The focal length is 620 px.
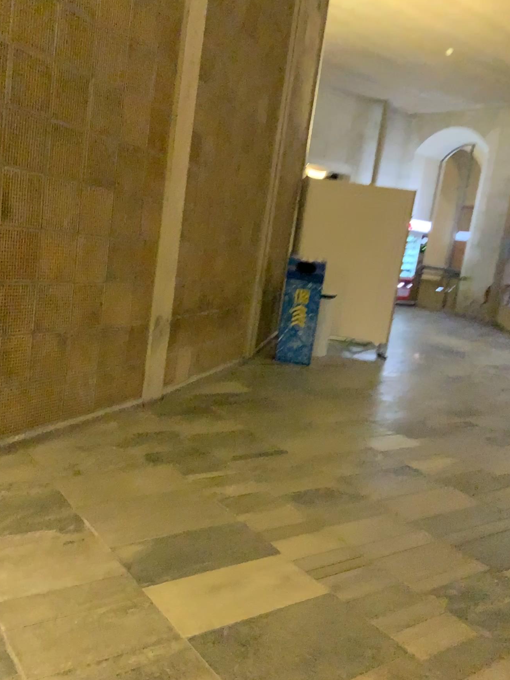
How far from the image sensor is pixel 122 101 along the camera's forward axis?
3258 millimetres

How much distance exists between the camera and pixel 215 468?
3.15 meters

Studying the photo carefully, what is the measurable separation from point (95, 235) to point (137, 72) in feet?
2.96

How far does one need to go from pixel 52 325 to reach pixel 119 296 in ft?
1.78

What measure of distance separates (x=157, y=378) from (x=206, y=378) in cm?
78

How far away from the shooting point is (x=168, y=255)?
3.90 metres

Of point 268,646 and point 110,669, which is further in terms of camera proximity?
point 268,646

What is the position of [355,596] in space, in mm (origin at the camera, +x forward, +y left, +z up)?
(2137, -348, -889)

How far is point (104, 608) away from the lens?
1.88m

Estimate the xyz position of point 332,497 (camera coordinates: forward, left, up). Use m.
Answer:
(2.97, -0.37, -0.76)

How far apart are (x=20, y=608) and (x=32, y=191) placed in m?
1.81

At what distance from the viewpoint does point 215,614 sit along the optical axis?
6.33 ft

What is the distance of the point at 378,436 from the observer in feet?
13.3

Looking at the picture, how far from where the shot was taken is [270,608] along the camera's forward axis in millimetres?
2001

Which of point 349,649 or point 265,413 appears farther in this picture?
point 265,413

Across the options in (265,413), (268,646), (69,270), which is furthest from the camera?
(265,413)

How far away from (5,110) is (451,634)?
8.64 ft

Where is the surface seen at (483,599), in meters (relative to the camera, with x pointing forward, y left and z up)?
(2.24, -0.83, -0.94)

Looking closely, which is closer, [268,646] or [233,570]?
[268,646]

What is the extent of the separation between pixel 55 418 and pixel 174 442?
2.14 ft

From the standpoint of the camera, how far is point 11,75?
8.55 ft

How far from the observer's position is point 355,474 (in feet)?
10.9

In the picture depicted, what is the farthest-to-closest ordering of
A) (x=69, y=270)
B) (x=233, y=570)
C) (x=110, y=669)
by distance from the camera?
(x=69, y=270) > (x=233, y=570) > (x=110, y=669)
